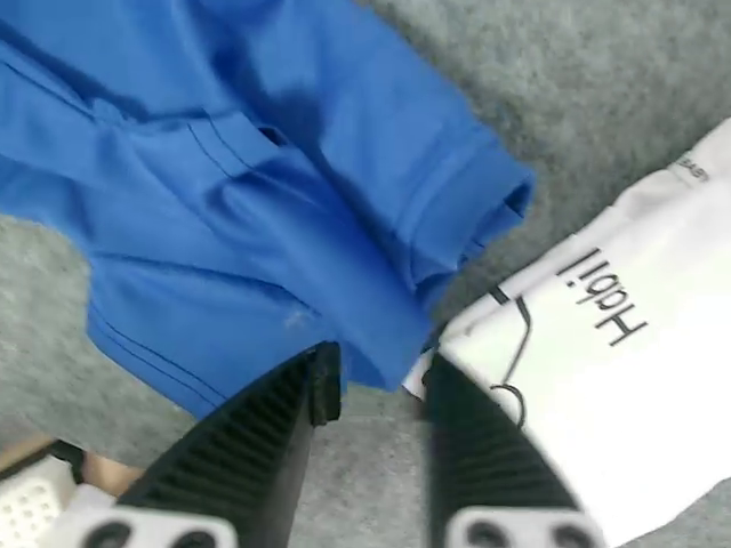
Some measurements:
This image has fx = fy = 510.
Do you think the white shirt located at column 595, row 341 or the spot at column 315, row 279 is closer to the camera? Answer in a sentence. When the white shirt located at column 595, row 341 and the spot at column 315, row 279 are compared by distance to the camera, the closer is the spot at column 315, row 279.
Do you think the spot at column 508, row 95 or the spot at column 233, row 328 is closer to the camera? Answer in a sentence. When the spot at column 508, row 95 and the spot at column 233, row 328 are compared by distance to the camera, the closer is the spot at column 508, row 95.
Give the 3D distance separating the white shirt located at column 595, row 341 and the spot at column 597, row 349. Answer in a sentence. In the real scene, the white shirt located at column 595, row 341 and the spot at column 597, row 349 are separated by 5 mm, point to point.
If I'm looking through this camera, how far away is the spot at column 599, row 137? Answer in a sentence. The photo places the spot at column 599, row 137 at a depth of 208 mm.
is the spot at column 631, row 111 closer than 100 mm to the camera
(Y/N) N
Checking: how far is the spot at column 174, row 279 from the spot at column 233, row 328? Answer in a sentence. The vector from the spot at column 174, row 279 to the spot at column 233, row 328 has a length of 34 mm.
